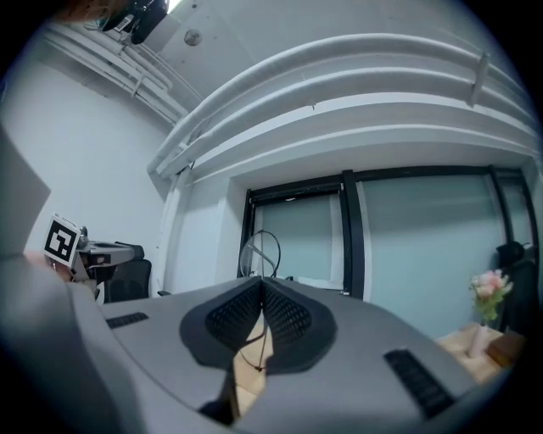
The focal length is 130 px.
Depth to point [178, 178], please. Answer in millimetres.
1279 mm
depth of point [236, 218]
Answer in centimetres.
113.0 cm
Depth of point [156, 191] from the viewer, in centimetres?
138.0 cm
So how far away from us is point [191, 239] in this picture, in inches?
46.2 in
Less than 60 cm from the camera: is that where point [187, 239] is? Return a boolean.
False
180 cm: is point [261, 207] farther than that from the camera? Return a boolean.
False
